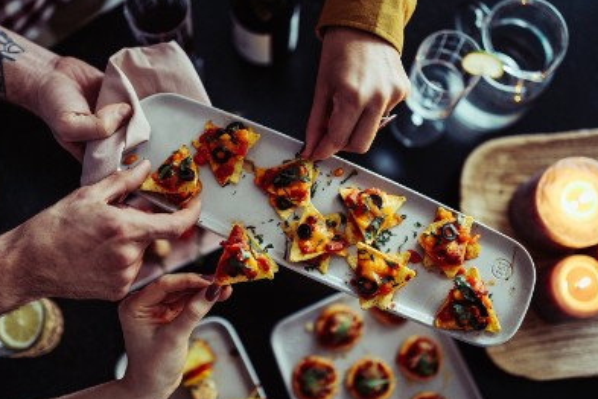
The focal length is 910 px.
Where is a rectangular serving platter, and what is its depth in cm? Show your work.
Position in the image: (326, 197)
Opposite edges: (143, 111), (527, 306)
Size in pixels = √((527 - 143)² + (306 - 111)²) = 431 px
Real size ≈ 41.6 cm
Depth = focal length × real size / size in pixels = 910 × 41.6 / 431 = 87.8 cm
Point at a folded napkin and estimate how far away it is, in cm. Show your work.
Position in the image: (131, 90)
Opposite edges: (81, 183), (175, 43)
Size in pixels = √((175 - 81)² + (183 - 43)²) = 169 px
Real size ≈ 16.8 cm
Depth = focal length × real size / size in pixels = 910 × 16.8 / 169 = 90.5 cm
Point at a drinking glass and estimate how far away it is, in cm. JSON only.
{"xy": [518, 54], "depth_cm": 102.2}
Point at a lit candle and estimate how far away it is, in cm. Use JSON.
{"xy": [568, 206], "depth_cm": 92.4}
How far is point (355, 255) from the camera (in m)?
0.879
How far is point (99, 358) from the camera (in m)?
0.968
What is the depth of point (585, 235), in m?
0.921
